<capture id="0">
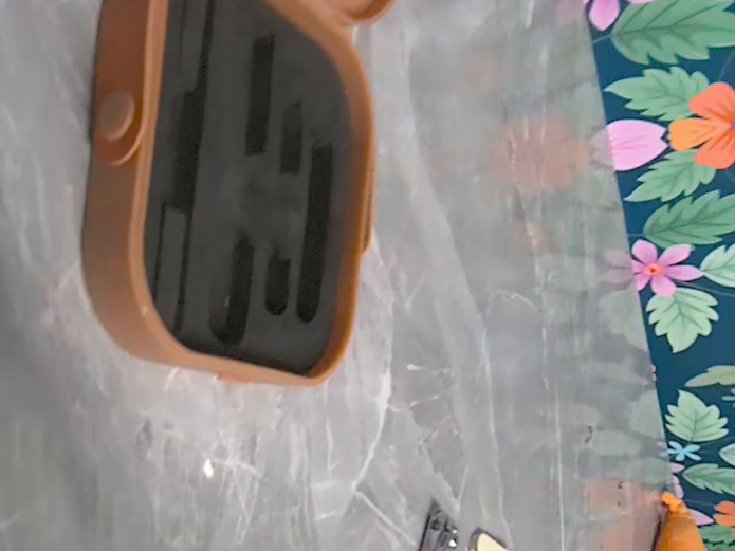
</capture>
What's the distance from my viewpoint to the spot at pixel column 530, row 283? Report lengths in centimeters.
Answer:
The spot at pixel column 530, row 283 sits about 46.5 centimetres away.
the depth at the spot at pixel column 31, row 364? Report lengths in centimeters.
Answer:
The spot at pixel column 31, row 364 sits about 15.7 centimetres away.
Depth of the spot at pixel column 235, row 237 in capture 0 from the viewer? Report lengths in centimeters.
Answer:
Roughly 20.9 centimetres.
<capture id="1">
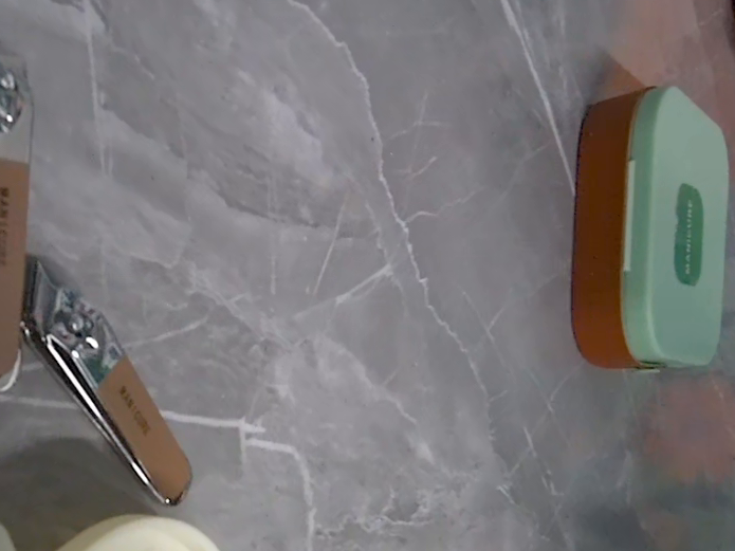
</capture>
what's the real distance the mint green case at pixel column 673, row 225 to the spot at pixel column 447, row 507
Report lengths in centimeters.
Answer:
My estimate is 17.1 centimetres.
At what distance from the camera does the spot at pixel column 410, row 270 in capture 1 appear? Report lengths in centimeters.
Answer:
It's 24.4 centimetres away.
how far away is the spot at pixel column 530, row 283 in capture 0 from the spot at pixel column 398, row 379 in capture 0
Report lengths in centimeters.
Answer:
Just about 16.4 centimetres.
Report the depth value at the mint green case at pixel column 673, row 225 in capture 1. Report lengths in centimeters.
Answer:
36.5 centimetres or so.
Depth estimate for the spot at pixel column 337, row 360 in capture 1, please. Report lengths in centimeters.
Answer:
21.0 centimetres.
